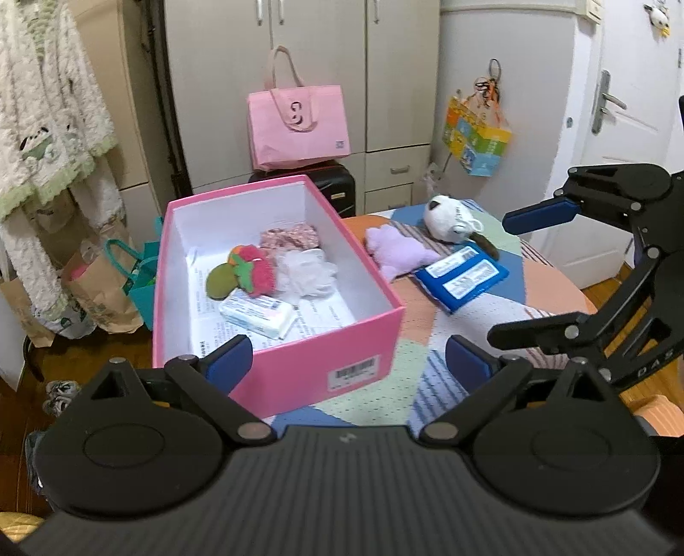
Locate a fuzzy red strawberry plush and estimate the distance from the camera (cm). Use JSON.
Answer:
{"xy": [257, 274], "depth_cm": 35.9}

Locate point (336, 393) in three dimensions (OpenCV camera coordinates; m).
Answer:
(-0.009, 0.127, 0.294)

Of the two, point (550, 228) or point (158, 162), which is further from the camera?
point (158, 162)

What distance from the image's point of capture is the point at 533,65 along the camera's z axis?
714mm

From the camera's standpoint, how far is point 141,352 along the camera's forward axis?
1.048m

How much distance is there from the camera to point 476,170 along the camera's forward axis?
100.2cm

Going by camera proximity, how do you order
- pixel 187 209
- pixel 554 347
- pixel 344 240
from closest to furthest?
pixel 554 347 < pixel 344 240 < pixel 187 209

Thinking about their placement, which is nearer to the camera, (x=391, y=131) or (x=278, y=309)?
(x=278, y=309)

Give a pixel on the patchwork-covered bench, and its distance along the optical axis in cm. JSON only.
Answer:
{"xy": [428, 342], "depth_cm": 35.3}

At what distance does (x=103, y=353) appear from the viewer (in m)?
1.008

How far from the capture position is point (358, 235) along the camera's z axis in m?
0.520

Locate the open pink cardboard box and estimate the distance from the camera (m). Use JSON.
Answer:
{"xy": [299, 364], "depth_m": 0.238}

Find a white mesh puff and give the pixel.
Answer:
(306, 272)

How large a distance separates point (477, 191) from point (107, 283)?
1.387 m

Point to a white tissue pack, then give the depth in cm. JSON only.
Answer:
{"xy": [259, 311], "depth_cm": 35.4}

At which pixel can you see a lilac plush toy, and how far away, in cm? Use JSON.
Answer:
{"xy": [400, 252], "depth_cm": 42.5}

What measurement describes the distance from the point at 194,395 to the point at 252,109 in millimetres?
1008

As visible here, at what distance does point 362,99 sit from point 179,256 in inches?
38.70

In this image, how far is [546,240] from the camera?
0.978 metres

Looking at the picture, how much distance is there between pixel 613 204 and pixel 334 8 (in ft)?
3.653

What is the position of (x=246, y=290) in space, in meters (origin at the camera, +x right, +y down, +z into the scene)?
(-0.119, 0.032, 0.368)

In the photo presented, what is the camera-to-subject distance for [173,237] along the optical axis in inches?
14.68

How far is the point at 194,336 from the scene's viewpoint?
0.344 metres
